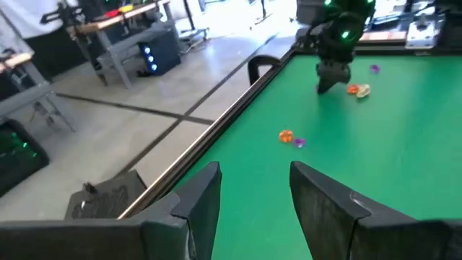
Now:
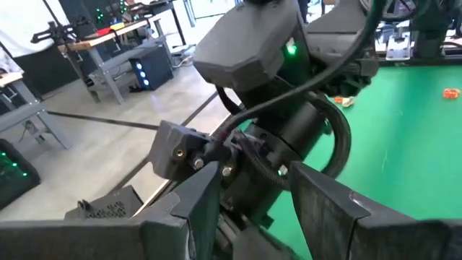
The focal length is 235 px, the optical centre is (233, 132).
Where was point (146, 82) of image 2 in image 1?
[154, 67]
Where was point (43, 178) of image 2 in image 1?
[52, 159]
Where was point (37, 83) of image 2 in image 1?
[47, 65]
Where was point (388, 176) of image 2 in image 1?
[405, 173]
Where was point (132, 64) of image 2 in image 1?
[140, 48]
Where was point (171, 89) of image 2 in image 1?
[179, 75]
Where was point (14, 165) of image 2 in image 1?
[25, 145]
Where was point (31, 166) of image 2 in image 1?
[40, 147]
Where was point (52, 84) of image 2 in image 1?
[61, 66]
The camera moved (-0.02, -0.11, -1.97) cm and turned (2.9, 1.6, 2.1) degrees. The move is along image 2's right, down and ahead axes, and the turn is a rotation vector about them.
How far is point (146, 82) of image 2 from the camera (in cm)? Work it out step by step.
Match in image 1: (154, 67)
Lens distortion: small
With the camera's turn undone = (154, 67) rotated by (-2.9, -1.6, -2.1) degrees = (146, 82)
Parallax in x = 146 - 146 = 0 px, too small to triangulate
Depth by eye ≈ 294.2 cm
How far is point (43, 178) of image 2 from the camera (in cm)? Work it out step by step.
Match in image 1: (52, 159)
Lens distortion: small
With the camera's turn undone = (52, 159) rotated by (-2.9, -1.6, -2.1) degrees = (41, 179)
Parallax in x = 41 - 43 = -2 px, too small to triangulate
Depth by eye ≈ 194.4 cm
